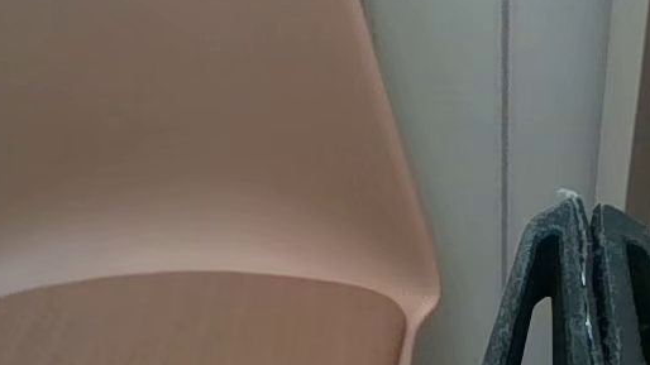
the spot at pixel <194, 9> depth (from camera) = 0.611 m
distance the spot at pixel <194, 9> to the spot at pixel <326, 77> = 0.101 m
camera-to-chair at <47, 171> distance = 0.675 m
